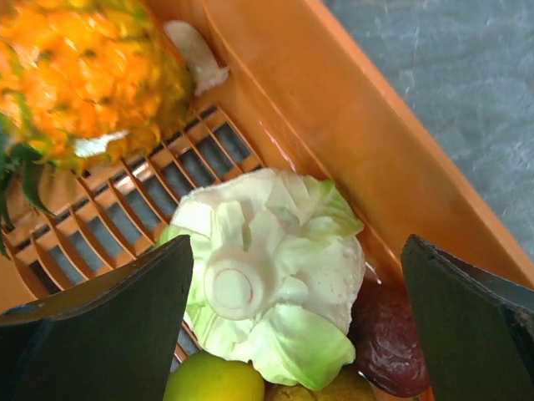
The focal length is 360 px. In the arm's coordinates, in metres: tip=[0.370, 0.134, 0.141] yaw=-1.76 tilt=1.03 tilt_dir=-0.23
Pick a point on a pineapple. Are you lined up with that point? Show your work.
Pineapple: at (73, 75)
Spot straight below the gripper: (294, 244)
Error right in the image ≈ -0.107 m
Error up in the image ≈ 0.081 m
Image right, in the arm's axes = (cos(yaw), sin(yaw)) = (cos(-1.76), sin(-1.76)) = (-0.188, -0.982)
Image up, in the arm's axes = (-sin(yaw), cos(yaw)) = (0.982, -0.188)
Move = error right · image right + error up · image up = -0.107 · (-0.188, -0.982) + 0.081 · (0.982, -0.188) = (0.100, 0.090) m
Target = tip + move = (0.370, 0.134) + (0.100, 0.090) = (0.470, 0.224) m
Distance to move = √(0.100² + 0.090²) = 0.135 m
Lined up (within 0.02 m)? 0.135 ≥ 0.02, so no
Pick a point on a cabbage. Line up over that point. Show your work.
Cabbage: at (272, 225)
Spot straight below the gripper: (294, 244)
Error right in the image ≈ -0.011 m
Error up in the image ≈ 0.009 m
Image right, in the arm's axes = (cos(yaw), sin(yaw)) = (cos(-1.76), sin(-1.76)) = (-0.188, -0.982)
Image up, in the arm's axes = (-sin(yaw), cos(yaw)) = (0.982, -0.188)
Move = error right · image right + error up · image up = -0.011 · (-0.188, -0.982) + 0.009 · (0.982, -0.188) = (0.011, 0.009) m
Target = tip + move = (0.370, 0.134) + (0.011, 0.009) = (0.381, 0.143) m
Distance to move = √(0.011² + 0.009²) = 0.014 m
Lined up to begin with (within 0.02 m)? 0.014 < 0.02, so yes
